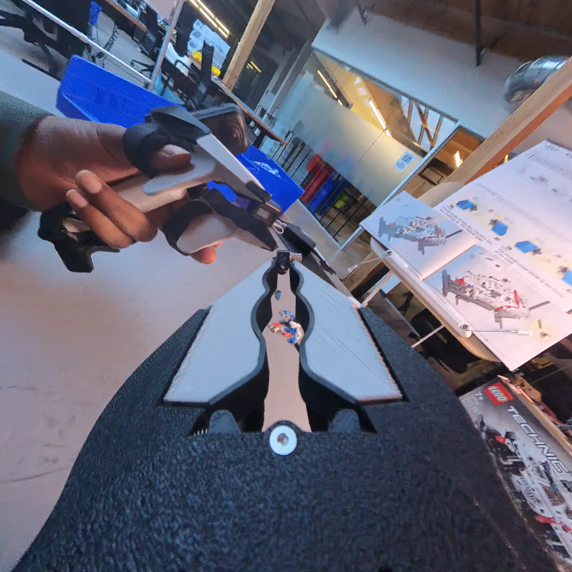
(1) distance camera the surface at <59, 467>
Report lengths in cm.
Solution: 13.9
(2) Let me know the depth of the surface at <455, 10>. Report lengths in cm.
Solution: 339.8
(3) how far the surface at <59, 467> from the surface at <546, 189>
Report lengths in cm.
Solution: 78.0
(4) When you look at this picture and think about how far things are from the camera, which would you say is nearer, the surface at <260, 323> or the surface at <546, 189>?
Solution: surface at <260, 323>
